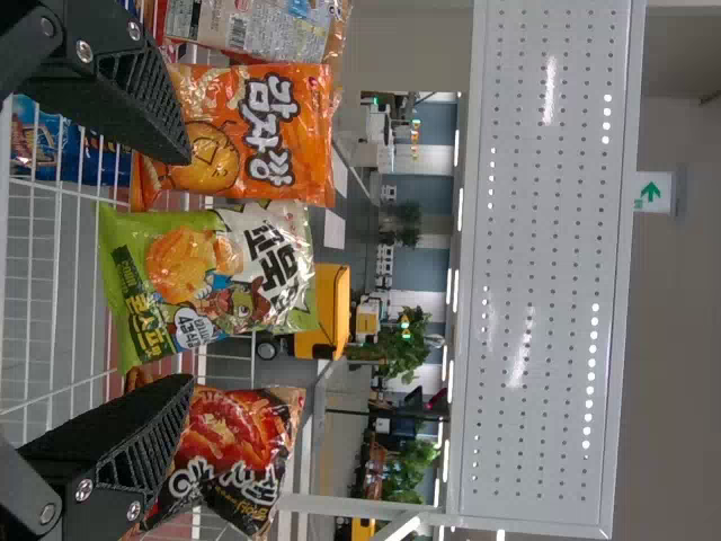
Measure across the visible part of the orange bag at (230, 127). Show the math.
Real size: about 13.2 cm
Edges: (230, 68), (232, 197)
Size in the image = sqrt((232 - 230)^2 + (197 - 68)^2) = 129 px
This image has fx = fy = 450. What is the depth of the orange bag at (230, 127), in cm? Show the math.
Depth = focal length * real size / size in the image = 450 * 13.2 / 129 = 46.0 cm
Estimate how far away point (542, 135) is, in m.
0.51
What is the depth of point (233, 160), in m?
0.45
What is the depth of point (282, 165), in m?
0.47
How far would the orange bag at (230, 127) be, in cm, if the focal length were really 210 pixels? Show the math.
Depth = focal length * real size / size in the image = 210 * 13.2 / 129 = 21.5 cm
